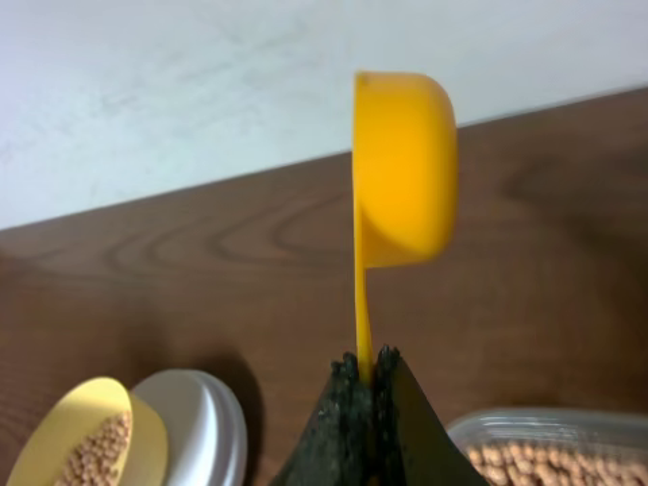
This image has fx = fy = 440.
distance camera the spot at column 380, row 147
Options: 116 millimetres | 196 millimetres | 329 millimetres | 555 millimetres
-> 116 millimetres
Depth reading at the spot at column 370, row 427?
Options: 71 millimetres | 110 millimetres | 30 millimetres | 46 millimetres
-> 71 millimetres
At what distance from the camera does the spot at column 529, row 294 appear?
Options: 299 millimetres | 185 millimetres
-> 299 millimetres
